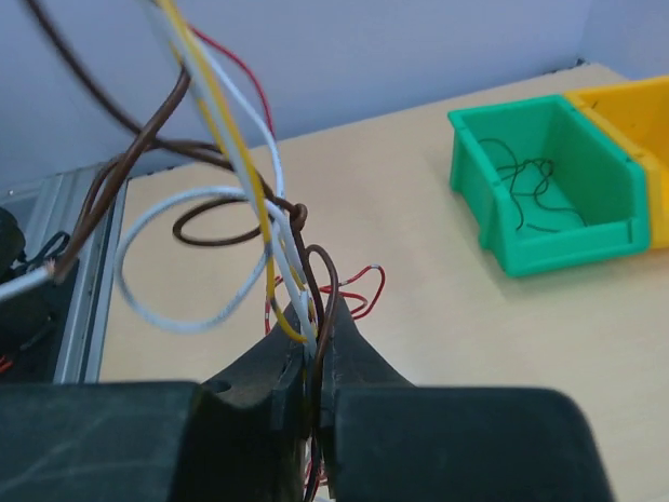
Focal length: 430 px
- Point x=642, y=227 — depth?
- 13.5 in
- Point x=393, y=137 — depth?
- 22.0 in
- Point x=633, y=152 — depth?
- 13.9 in
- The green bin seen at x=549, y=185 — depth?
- 17.6 in
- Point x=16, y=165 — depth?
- 22.7 in
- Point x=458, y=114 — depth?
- 16.7 in
